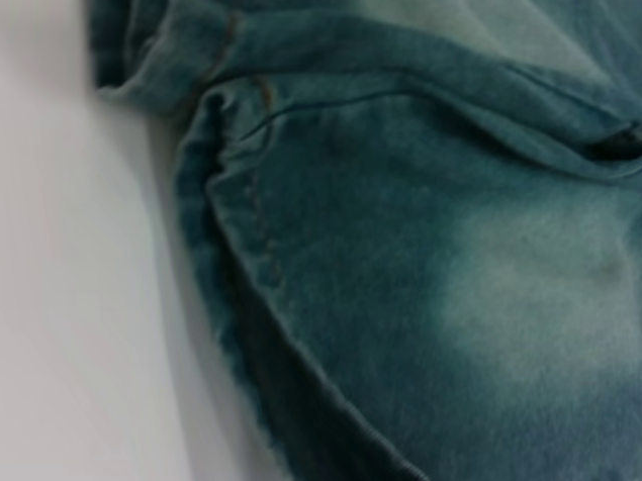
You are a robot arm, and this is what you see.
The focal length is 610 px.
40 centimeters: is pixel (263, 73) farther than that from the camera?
Nope.
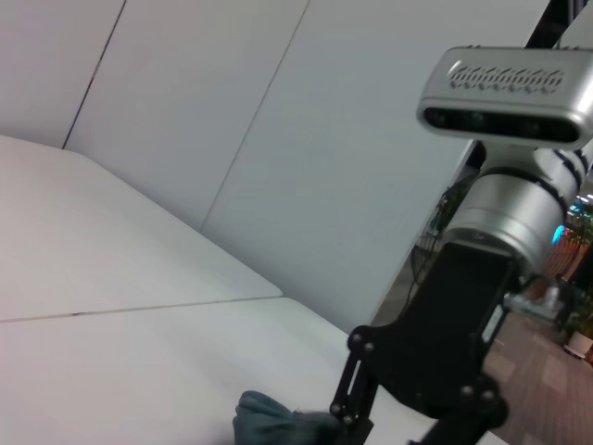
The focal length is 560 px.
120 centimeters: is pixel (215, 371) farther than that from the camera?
Nope.
